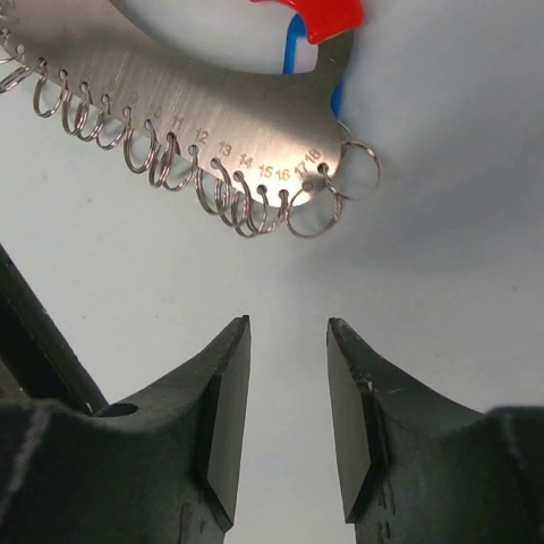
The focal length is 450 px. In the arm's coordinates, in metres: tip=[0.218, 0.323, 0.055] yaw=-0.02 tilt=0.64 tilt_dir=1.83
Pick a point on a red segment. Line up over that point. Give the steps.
Red segment: at (333, 19)
Spot straight below the gripper: (310, 286)
Offset right in the image ≈ 0.010 m
Offset up in the image ≈ 0.100 m
Image right, in the arm's axes = (cos(yaw), sin(yaw)) = (cos(-0.02), sin(-0.02)) = (1.000, -0.020)
Image up, in the arm's axes = (-sin(yaw), cos(yaw)) = (0.020, 1.000)
Move = offset right × image right + offset up × image up = 0.010 × (1.000, -0.020) + 0.100 × (0.020, 1.000) = (0.012, 0.100) m
New position = tip + move = (0.218, 0.323) + (0.012, 0.100) = (0.230, 0.423) m
Distance to move = √(0.012² + 0.100²) = 0.101 m
Lined up before moving (within 0.02 m)? 0.101 ≥ 0.02, so no
